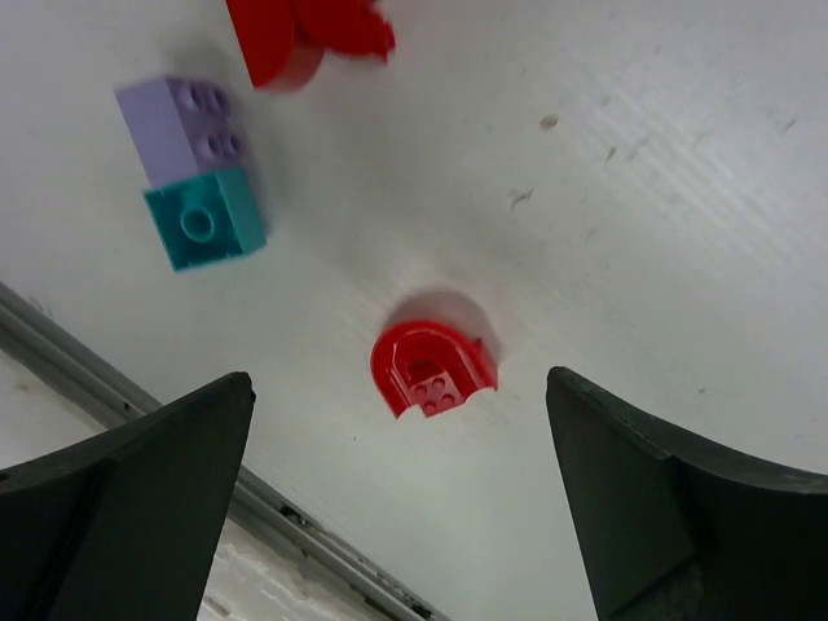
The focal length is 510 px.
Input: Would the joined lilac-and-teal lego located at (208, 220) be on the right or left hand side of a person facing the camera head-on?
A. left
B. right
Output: B
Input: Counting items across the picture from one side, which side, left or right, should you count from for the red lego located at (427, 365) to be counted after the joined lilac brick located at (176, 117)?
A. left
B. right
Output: A
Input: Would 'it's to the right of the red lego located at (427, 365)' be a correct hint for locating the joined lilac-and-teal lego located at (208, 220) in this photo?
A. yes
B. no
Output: B
